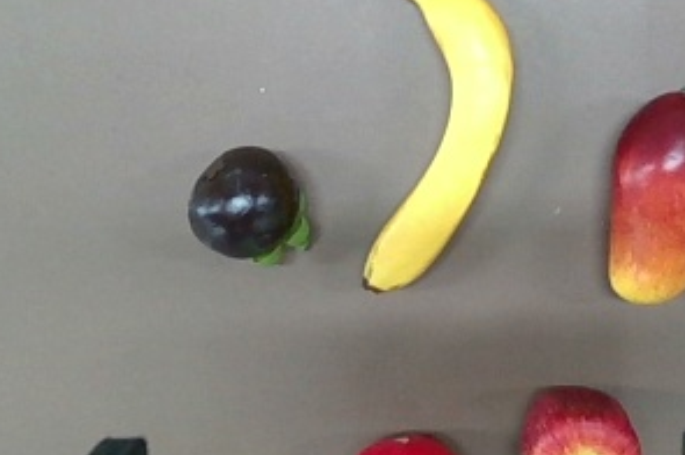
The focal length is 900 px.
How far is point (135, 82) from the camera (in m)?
0.532
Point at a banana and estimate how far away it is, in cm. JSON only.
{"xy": [467, 29], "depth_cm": 49.6}
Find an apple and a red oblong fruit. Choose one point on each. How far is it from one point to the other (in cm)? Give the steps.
Apple: at (581, 446), depth ≈ 48.4 cm
Red oblong fruit: at (669, 172), depth ≈ 47.8 cm
Gap across the image ≈ 15.5 cm
Depth gap = 48.4 − 47.8 = 0.6 cm
Distance = √(gap across the image² + depth gap²) = √(15.5² + 0.6²) = 15.5 cm
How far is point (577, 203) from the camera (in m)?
0.537
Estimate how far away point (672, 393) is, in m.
0.546
